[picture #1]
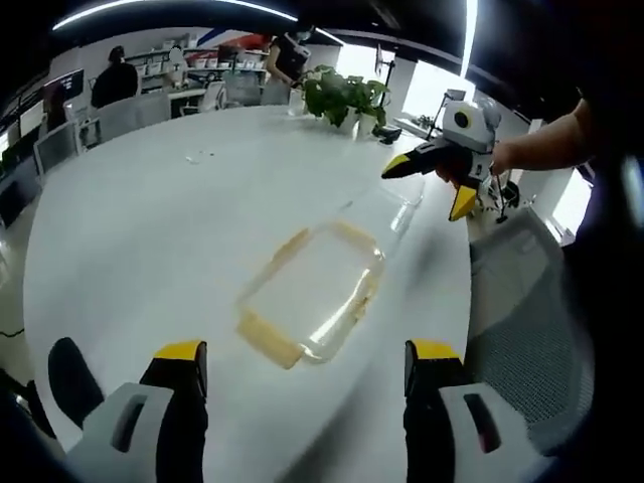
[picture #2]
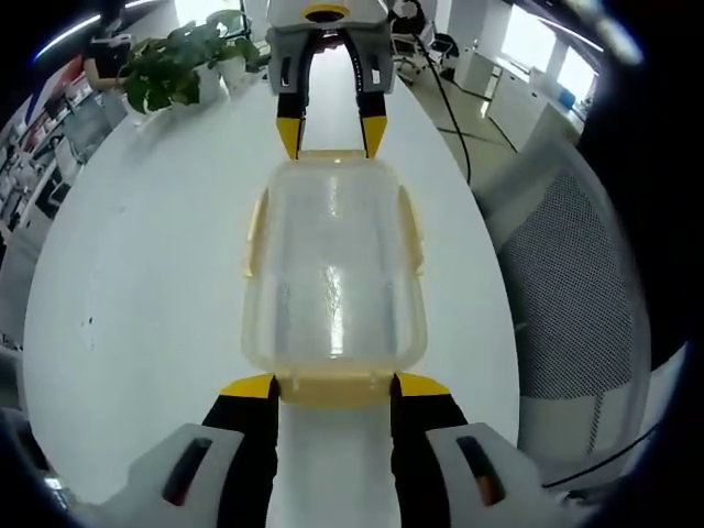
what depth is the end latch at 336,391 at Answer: ~10.6 centimeters
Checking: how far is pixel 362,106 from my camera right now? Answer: ~15.5 centimeters
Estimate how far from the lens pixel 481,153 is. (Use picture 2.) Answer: ~168.8 centimeters
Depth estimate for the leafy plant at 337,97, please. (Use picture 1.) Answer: ~66.1 centimeters
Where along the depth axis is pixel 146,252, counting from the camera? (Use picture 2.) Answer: ~24.1 centimeters
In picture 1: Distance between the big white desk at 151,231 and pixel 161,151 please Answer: ~35.2 centimeters
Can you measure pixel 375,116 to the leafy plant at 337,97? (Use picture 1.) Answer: ~17.5 centimeters
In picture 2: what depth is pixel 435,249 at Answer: ~25.3 centimeters
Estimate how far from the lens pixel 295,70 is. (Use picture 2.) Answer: ~13.5 centimeters
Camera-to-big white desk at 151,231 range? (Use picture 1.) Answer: ~22.5 centimeters
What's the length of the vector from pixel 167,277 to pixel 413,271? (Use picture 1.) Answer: ~30.6 centimeters
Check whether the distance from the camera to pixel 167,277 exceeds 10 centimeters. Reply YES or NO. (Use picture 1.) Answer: YES
